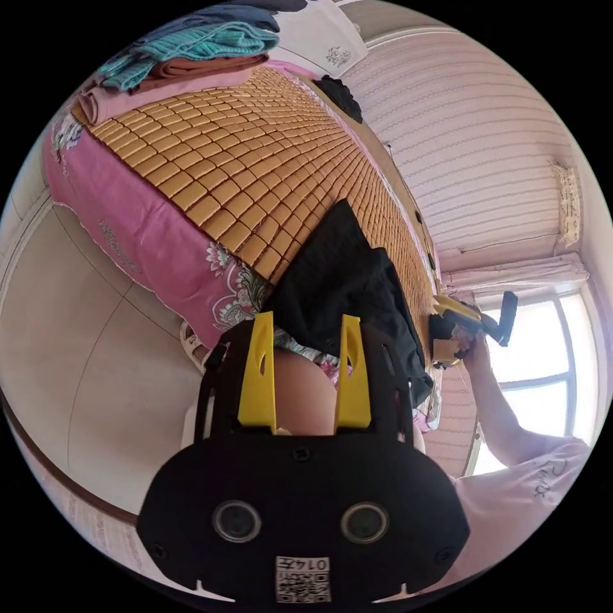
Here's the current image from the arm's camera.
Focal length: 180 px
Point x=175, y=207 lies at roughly 146 millimetres from the camera.
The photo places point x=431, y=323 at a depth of 906 millimetres.
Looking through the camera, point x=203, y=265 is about 181 millimetres away.
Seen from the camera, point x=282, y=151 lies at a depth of 268 millimetres.
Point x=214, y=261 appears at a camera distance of 185 millimetres.
